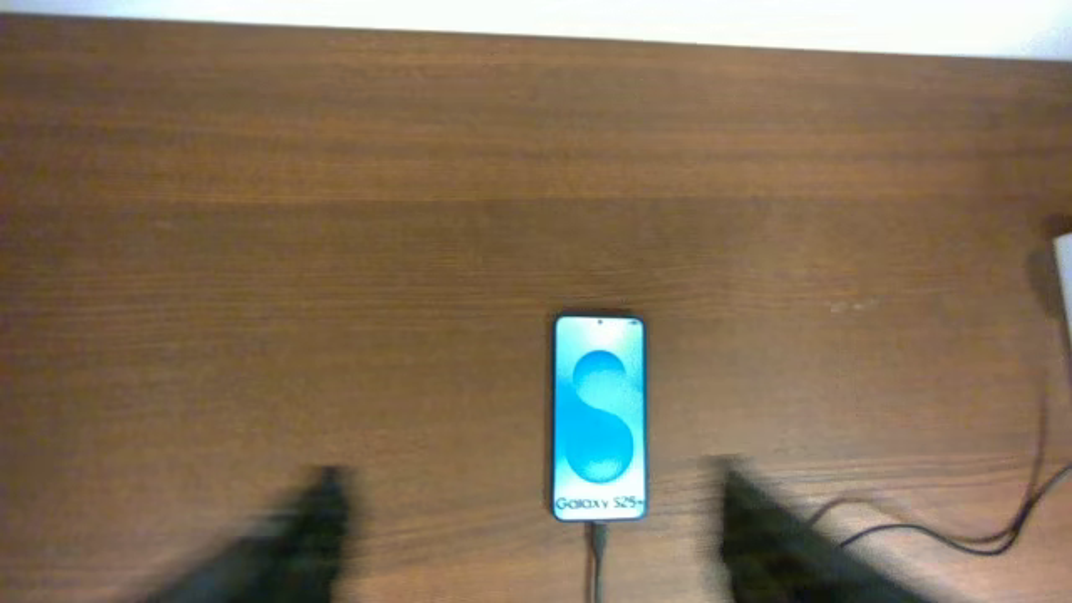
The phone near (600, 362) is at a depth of 17.1 inches.
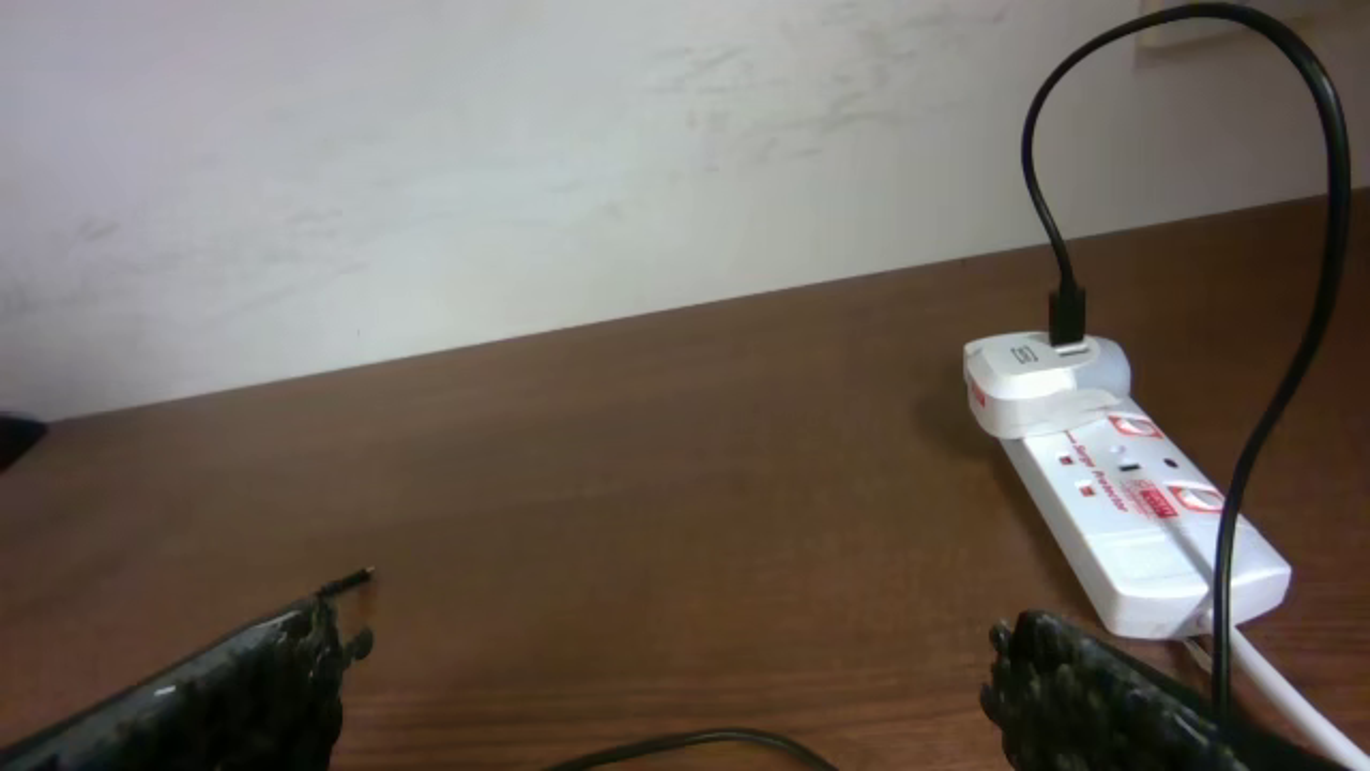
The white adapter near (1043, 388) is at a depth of 13.0 inches.
